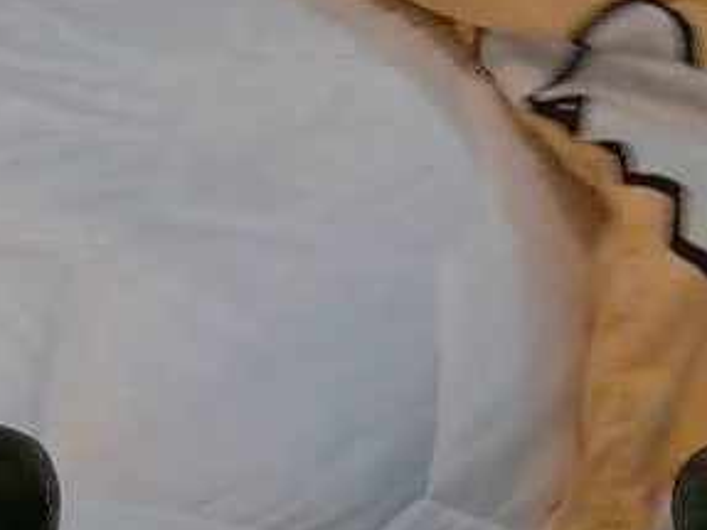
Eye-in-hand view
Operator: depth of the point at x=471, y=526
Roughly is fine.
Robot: 32 cm
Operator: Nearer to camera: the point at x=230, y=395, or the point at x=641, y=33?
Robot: the point at x=230, y=395
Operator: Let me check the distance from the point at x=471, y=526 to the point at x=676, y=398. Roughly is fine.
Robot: 8 cm
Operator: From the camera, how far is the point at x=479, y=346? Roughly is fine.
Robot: 35 cm
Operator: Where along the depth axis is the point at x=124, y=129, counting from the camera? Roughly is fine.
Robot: 39 cm
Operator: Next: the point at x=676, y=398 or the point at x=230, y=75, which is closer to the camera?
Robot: the point at x=676, y=398
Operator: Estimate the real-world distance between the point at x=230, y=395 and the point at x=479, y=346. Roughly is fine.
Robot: 10 cm
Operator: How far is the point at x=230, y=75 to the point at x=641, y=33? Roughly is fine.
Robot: 16 cm
